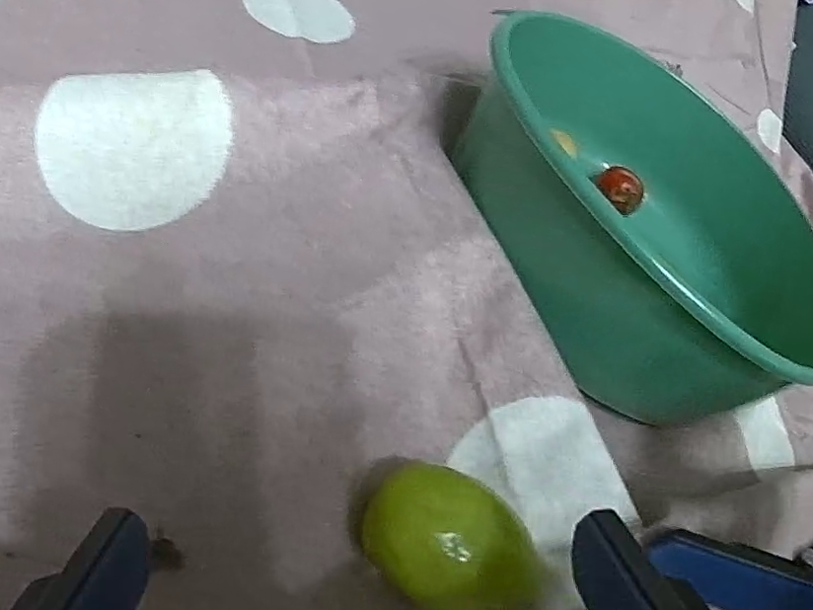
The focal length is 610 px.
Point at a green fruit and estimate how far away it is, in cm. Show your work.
Position in the image: (445, 540)
Opposite edges: (415, 603), (495, 495)
Span in pixels = sqrt((495 - 415)^2 + (603 - 495)^2) = 134 px
Real span: about 3.3 cm
Distance = focal length * real span / span in pixels = 610 * 3.3 / 134 = 15.0 cm
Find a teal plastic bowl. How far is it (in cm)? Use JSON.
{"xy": [681, 309], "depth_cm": 16.4}
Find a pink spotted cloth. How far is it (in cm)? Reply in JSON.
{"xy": [144, 233], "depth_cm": 18.0}
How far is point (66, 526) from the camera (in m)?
0.131
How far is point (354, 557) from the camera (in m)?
0.153
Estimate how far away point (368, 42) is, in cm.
31.1
